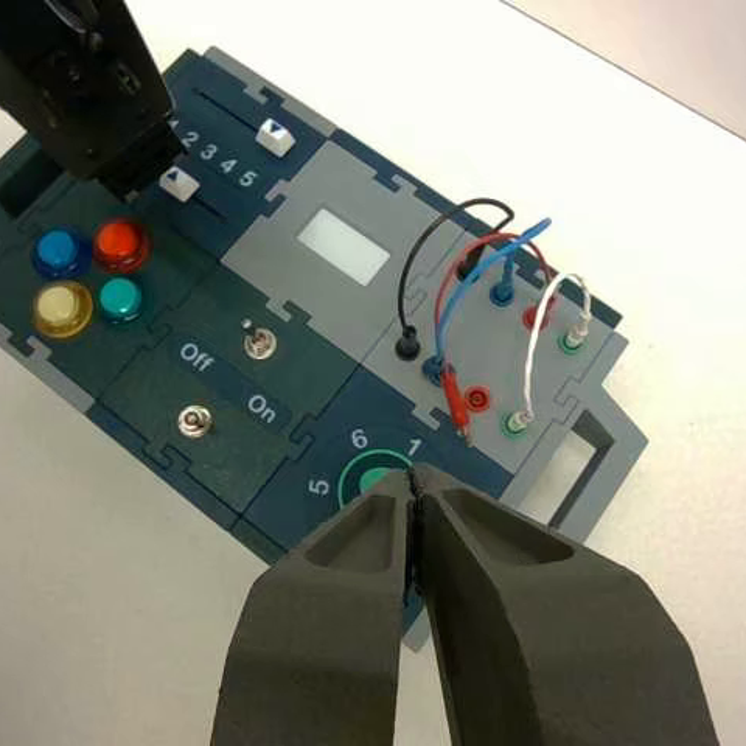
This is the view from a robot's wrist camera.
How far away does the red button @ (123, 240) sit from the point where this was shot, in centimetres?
36.0

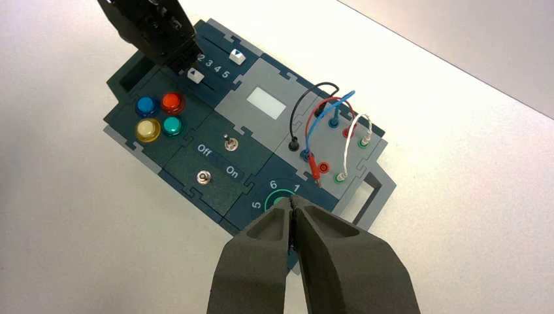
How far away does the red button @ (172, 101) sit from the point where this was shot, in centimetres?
35.8

